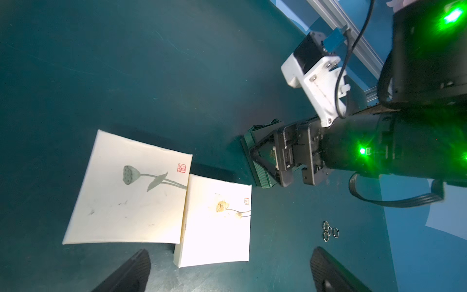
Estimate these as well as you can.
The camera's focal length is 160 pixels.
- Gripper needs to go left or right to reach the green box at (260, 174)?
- right
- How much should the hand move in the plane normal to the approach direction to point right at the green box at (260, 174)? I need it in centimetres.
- 4.5 cm to the right / 5.1 cm down
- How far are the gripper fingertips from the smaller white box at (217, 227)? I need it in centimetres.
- approximately 9.2 cm
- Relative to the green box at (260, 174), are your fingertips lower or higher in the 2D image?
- lower
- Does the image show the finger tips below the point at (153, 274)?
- no
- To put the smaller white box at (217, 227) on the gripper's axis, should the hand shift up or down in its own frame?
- down
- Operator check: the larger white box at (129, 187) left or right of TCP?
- left
